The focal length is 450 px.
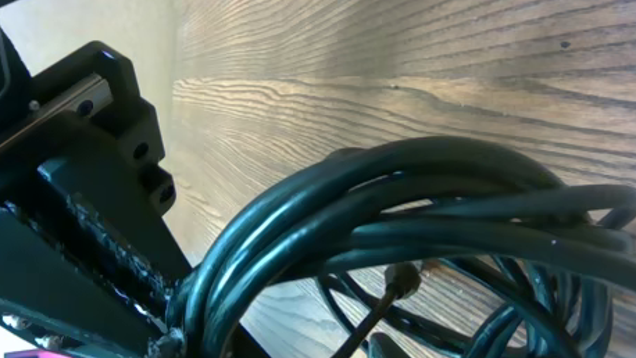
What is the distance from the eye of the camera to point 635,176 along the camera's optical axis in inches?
5.91

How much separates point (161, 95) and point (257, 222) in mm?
852

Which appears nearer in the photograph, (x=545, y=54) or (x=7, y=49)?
(x=7, y=49)

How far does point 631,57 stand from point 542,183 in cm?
9.7

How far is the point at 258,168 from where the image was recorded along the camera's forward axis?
0.440 metres

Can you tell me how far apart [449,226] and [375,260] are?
1.3 centimetres

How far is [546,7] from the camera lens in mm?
178

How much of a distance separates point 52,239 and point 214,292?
4.7 cm

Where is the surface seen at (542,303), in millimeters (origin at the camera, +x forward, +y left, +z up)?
(107, -52, -29)

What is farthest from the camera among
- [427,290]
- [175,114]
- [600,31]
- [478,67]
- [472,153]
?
[175,114]

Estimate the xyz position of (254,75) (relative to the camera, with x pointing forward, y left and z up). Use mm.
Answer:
(460, 65, 106)

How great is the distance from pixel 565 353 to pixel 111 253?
0.111 m

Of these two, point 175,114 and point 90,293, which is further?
point 175,114

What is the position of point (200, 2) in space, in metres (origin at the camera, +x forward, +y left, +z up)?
(0.671, 0.177, 0.266)

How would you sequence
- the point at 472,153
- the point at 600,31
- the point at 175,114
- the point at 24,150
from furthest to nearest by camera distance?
the point at 175,114
the point at 600,31
the point at 24,150
the point at 472,153

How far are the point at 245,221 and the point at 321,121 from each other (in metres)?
0.253

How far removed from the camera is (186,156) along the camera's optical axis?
28.86 inches

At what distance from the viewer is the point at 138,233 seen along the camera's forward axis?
11.1cm

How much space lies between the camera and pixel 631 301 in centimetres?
14.9

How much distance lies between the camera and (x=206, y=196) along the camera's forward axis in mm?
616

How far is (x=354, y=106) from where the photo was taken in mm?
294

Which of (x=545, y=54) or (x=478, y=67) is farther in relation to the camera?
(x=478, y=67)

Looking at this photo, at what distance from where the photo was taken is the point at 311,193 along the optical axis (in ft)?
0.256
